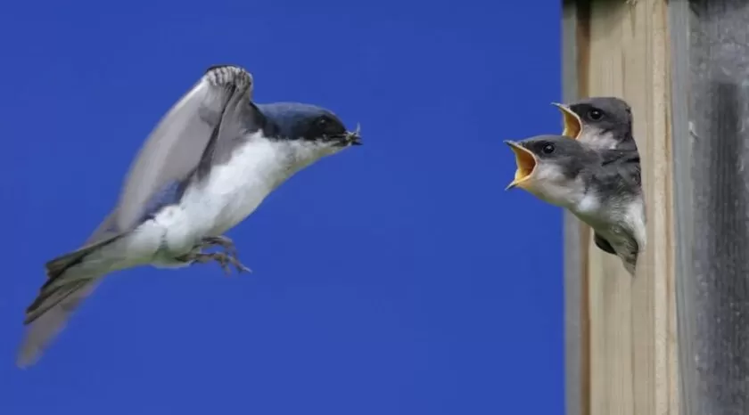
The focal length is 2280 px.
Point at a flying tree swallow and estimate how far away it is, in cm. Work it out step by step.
Position in the image: (189, 191)
Opposite edges: (18, 356), (312, 105)
Size in pixels = sqrt((312 - 18)^2 + (356 - 105)^2) = 387 px
Physical size: about 12.6 cm
Depth = focal length * physical size / size in pixels = 2280 * 12.6 / 387 = 74.2 cm
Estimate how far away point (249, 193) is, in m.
0.753
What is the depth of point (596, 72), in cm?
85.5
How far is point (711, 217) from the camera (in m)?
0.821
